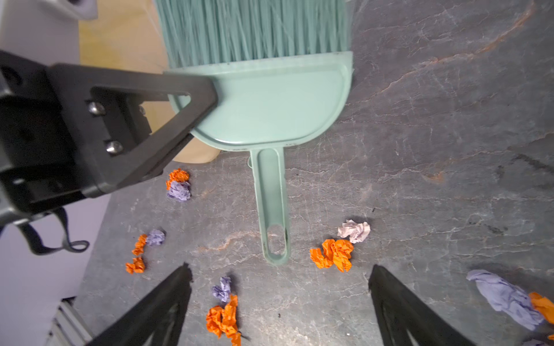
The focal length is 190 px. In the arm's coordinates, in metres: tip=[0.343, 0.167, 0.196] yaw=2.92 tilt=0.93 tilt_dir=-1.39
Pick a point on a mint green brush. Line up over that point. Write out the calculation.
Mint green brush: pixel (270, 48)
Where the gripper would land: (343, 256)
Error right in the image: about 0.004 m
Error up in the image: about 0.122 m
Image right, in the arm's axes = (cos(yaw), sin(yaw)) = (cos(2.92), sin(2.92)) = (-0.976, 0.220)
Image up, in the arm's axes = (-sin(yaw), cos(yaw)) = (-0.220, -0.976)
Move = error right * image right + error up * image up = 0.004 * (-0.976, 0.220) + 0.122 * (-0.220, -0.976) = (-0.031, -0.118) m
Target = tip + move = (0.343, 0.167) + (-0.031, -0.118) = (0.312, 0.049) m
Length of the move = sqrt((-0.031)^2 + (-0.118)^2) = 0.122 m
Lined up before the move (within 0.02 m)? 0.122 >= 0.02, so no
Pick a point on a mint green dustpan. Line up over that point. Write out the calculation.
Mint green dustpan: pixel (281, 96)
Where the gripper would land: (343, 256)
Error right in the image: about 0.003 m
Error up in the image: about 0.099 m
Image right, in the arm's axes = (cos(yaw), sin(yaw)) = (cos(2.92), sin(2.92)) = (-0.976, 0.220)
Image up, in the arm's axes = (-sin(yaw), cos(yaw)) = (-0.220, -0.976)
Move = error right * image right + error up * image up = 0.003 * (-0.976, 0.220) + 0.099 * (-0.220, -0.976) = (-0.025, -0.096) m
Target = tip + move = (0.343, 0.167) + (-0.025, -0.096) = (0.318, 0.071) m
Length of the move = sqrt((-0.025)^2 + (-0.096)^2) = 0.099 m
Lined up before the move (within 0.02 m)? 0.099 >= 0.02, so no
